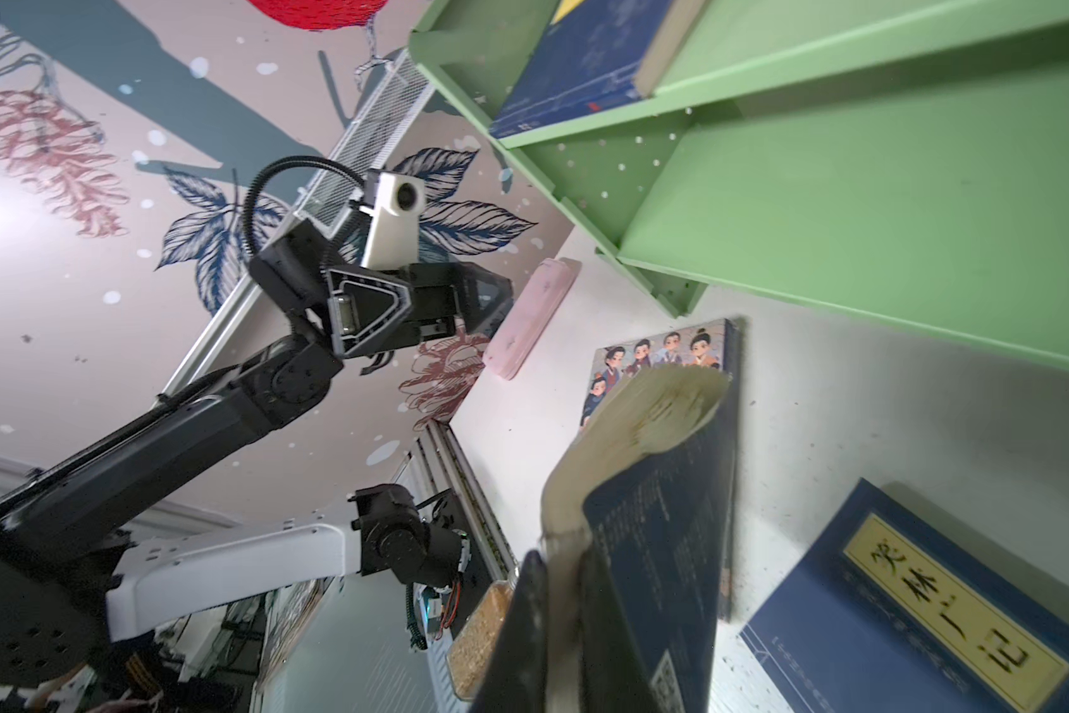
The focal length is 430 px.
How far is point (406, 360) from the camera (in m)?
0.78
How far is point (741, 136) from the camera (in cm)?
36.7
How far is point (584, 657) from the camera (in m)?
0.07
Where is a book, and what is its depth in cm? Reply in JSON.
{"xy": [892, 627], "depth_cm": 23.3}
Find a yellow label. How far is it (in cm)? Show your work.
Position in the image: (1019, 667)
Edge pixels: (936, 637), (972, 590)
Size in pixels = √((972 − 936)² + (637 − 590)²) = 59 px
True size ≈ 2.9 cm
Depth = focal length × true size ÷ size in pixels = 430 × 2.9 ÷ 59 = 21.1 cm
